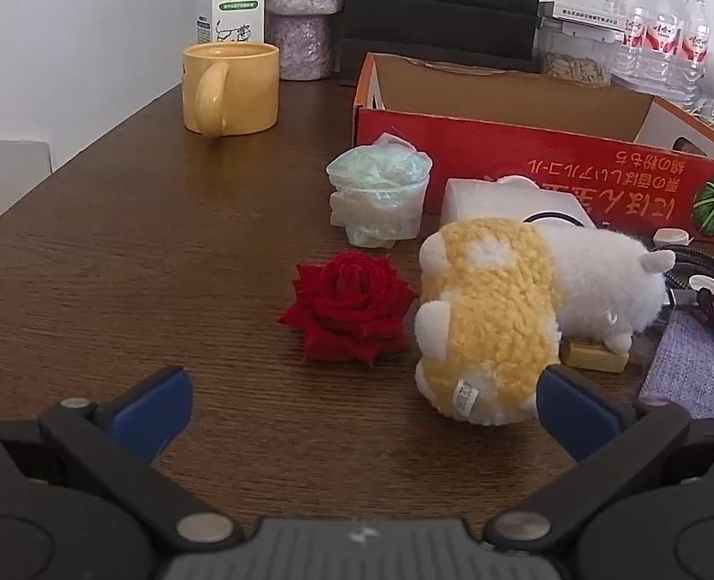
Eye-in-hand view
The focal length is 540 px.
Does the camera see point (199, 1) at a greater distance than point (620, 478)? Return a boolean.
True
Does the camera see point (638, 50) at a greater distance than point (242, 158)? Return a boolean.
True
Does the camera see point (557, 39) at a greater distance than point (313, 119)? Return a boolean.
True
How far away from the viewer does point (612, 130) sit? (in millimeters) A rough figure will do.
538 millimeters
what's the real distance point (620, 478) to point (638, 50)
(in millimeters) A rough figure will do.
813 millimeters
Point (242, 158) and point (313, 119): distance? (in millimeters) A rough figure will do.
133 millimeters
